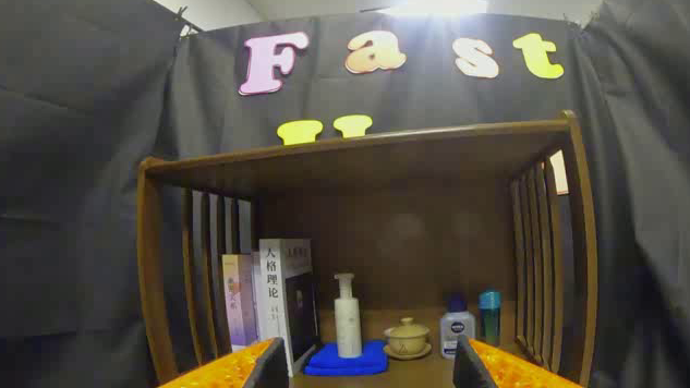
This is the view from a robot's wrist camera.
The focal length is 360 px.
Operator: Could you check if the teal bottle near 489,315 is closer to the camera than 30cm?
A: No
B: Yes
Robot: A
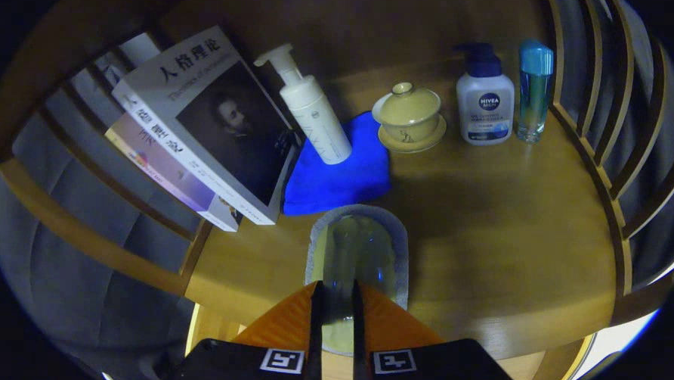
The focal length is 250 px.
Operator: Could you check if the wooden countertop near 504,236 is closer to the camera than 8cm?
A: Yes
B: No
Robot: B
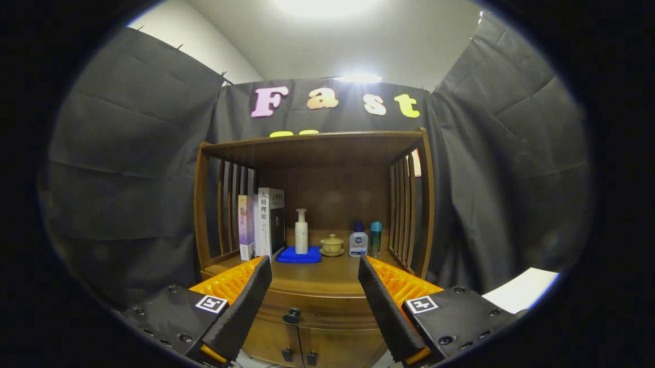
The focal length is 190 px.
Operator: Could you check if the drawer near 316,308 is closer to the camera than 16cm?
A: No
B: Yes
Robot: A
